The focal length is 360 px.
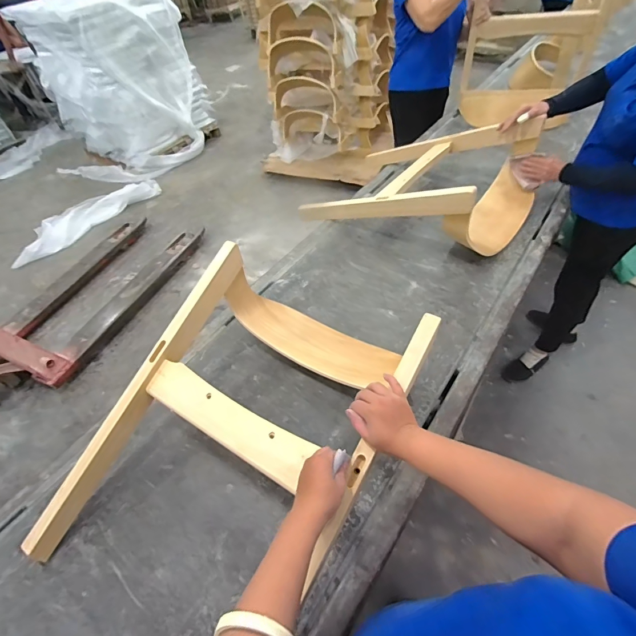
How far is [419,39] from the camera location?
1.698 metres

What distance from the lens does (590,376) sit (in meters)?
1.591

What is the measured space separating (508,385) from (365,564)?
4.091ft

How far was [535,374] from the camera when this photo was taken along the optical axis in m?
1.612

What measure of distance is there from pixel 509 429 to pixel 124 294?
209.7cm

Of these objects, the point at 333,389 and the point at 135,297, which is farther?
the point at 135,297

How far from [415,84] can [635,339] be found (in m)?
1.619

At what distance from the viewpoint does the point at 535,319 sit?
1813 mm

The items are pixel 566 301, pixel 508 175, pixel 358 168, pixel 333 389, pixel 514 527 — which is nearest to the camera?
pixel 514 527

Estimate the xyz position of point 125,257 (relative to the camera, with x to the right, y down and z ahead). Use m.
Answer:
(-1.307, -0.410, 2.472)

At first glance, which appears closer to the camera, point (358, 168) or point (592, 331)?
point (592, 331)

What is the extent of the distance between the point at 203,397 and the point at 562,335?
4.937ft

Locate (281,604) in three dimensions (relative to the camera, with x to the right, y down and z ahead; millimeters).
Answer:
(-40, 312, 396)

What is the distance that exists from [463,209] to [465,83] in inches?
48.21

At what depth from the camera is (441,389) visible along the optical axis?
861mm

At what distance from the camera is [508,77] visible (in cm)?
214.0

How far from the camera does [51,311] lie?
212.0 centimetres

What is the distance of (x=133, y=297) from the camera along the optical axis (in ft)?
7.070

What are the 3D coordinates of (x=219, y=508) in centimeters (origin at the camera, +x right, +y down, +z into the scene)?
(-20.1, 38.9, 74.3)

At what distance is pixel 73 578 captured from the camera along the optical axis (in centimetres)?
70.1

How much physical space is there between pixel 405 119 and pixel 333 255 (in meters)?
1.232

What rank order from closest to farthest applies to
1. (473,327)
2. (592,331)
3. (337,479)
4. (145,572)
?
(337,479) < (145,572) < (473,327) < (592,331)

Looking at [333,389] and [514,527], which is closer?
[514,527]
